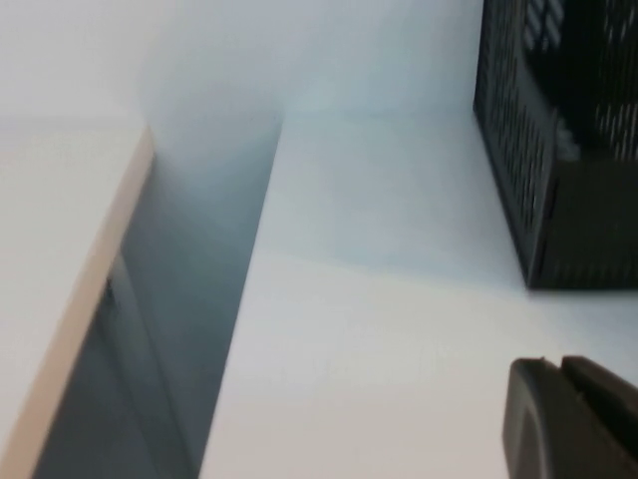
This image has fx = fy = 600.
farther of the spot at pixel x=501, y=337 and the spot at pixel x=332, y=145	the spot at pixel x=332, y=145
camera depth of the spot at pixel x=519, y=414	0.104 meters
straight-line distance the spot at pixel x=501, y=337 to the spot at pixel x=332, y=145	0.279 meters
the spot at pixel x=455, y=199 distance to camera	0.501 meters
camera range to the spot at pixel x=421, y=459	0.307 meters
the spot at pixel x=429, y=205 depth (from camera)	0.496 meters
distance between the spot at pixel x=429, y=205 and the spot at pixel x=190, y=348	0.462 meters
